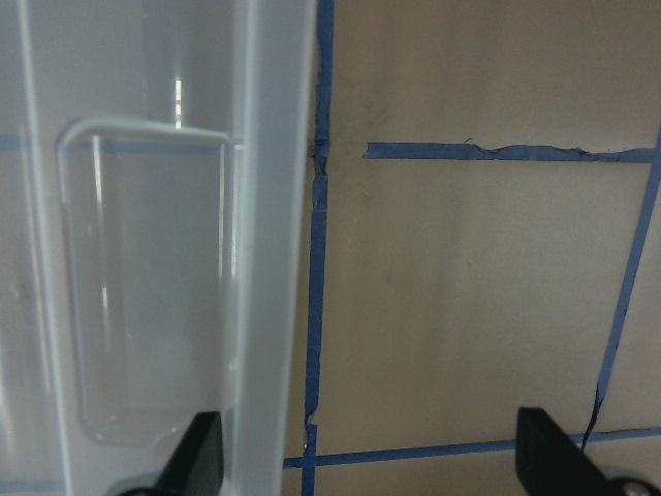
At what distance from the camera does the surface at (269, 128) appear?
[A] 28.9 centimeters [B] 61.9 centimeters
A
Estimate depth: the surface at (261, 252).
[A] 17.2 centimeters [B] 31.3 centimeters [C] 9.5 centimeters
B
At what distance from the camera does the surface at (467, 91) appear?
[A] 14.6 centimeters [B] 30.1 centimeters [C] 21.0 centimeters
B
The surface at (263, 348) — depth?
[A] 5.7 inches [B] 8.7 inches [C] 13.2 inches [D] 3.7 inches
C
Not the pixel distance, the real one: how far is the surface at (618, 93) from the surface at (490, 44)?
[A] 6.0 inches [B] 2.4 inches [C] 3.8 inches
C
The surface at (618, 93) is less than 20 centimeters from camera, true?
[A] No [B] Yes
A
